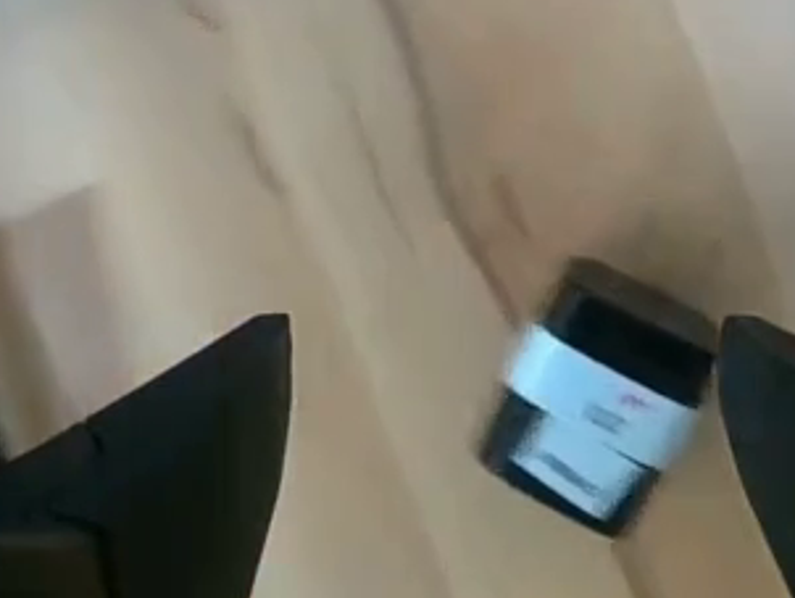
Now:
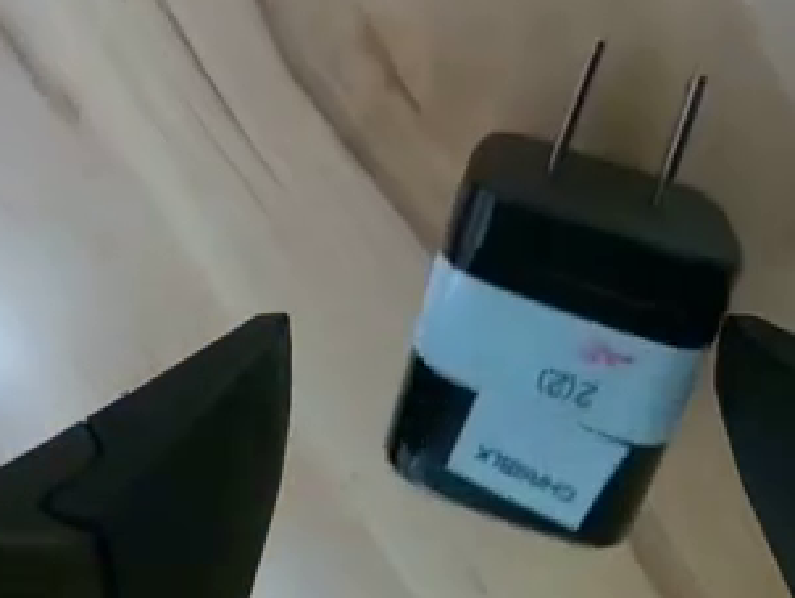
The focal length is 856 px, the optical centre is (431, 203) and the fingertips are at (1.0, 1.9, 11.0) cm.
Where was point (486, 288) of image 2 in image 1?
[566, 346]
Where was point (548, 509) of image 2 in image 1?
[580, 502]
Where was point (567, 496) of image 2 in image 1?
[594, 493]
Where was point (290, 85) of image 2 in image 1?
[438, 200]
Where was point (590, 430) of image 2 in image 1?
[616, 451]
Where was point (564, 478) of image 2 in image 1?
[594, 481]
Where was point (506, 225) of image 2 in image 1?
[585, 311]
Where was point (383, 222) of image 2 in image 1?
[484, 302]
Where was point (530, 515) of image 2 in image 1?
[567, 504]
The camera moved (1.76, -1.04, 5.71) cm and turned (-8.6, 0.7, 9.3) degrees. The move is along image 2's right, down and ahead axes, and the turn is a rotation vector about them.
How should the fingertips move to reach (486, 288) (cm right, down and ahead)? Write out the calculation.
Same point in image 1: (566, 346)
Lens distortion: small
With the camera's turn undone = (566, 346) rotated by (8.6, -0.7, -9.3) degrees = (565, 194)
Parallax in y = 194 - 288 = -94 px
Pixels from centre = 194 - 203 = -9 px
Depth = (focal length · move down - pixels from centre · move ahead) / parallax = (856 · (-1.04) - (-9) · 5.71) / (-94) = (-890.24 - (-51.39)) / (-94) = -838.85 / (-94) = 8.9 cm
Right of the camera = (x - centre x) · depth / focal length = (486 - 431) · 8.9 / 856 = 0.6 cm
Down from the camera = (y - centre y) · depth / focal length = (288 - 203) · 8.9 / 856 = 0.9 cm
From the fingertips = (right, down, depth) - fingertips = (0.6, 0.9, 8.9) - (1.0, 1.9, 11.0) = (-0.4, -1.0, -2.1) cm
Would closing now pinch that exact spot? maybe
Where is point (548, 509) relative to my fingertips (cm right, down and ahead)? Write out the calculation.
Same point in image 1: (580, 502)
Lens distortion: small
With the camera's turn undone = (580, 502) rotated by (8.6, -0.7, -9.3) degrees = (598, 338)
Parallax in y = 338 - 509 = -171 px
Pixels from centre = 338 - 203 = 135 px
Depth = (focal length · move down - pixels from centre · move ahead) / parallax = (856 · (-1.04) - 135 · 5.71) / (-171) = (-890.24 - 770.85) / (-171) = -1661.09 / (-171) = 9.7 cm
Right of the camera = (x - centre x) · depth / focal length = (548 - 431) · 9.7 / 856 = 1.3 cm
Down from the camera = (y - centre y) · depth / focal length = (509 - 203) · 9.7 / 856 = 3.5 cm
From the fingertips = (right, down, depth) - fingertips = (1.3, 3.5, 9.7) - (1.0, 1.9, 11.0) = (0.3, 1.6, -1.3) cm
Would closing now pinch that exact spot? maybe
